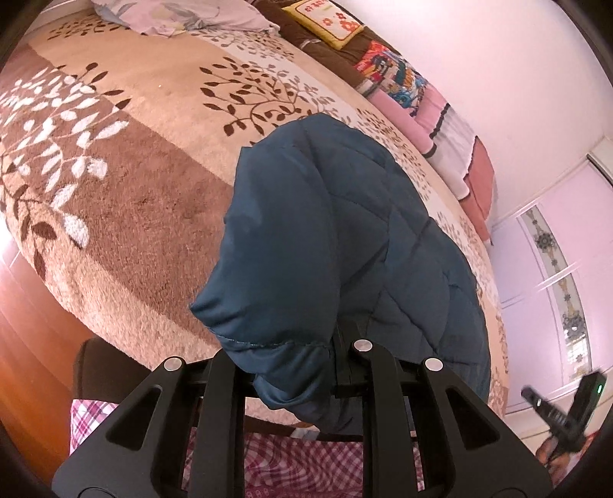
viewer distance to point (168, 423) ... 1.6 inches
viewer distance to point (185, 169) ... 7.7 inches
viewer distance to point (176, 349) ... 5.5 inches
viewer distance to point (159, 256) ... 6.2 inches
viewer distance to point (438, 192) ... 31.0 inches
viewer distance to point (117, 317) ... 4.8 inches
